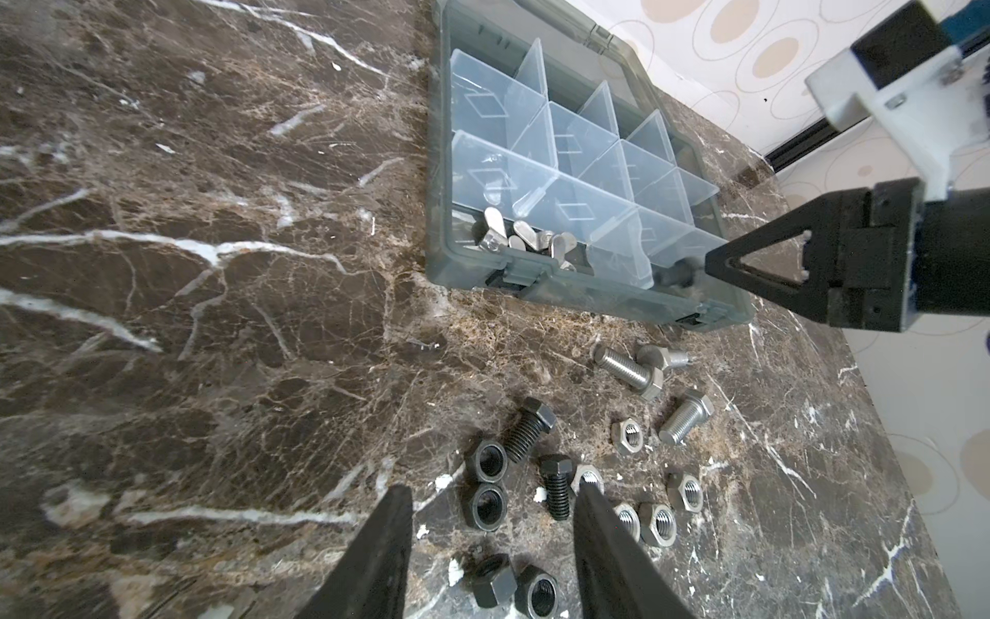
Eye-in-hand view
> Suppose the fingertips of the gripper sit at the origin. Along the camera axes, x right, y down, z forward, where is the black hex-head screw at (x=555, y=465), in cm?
3.7, 3.5, 10.7
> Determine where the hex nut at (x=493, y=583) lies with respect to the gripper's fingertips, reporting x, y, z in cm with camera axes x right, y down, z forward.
0.1, 6.9, 6.6
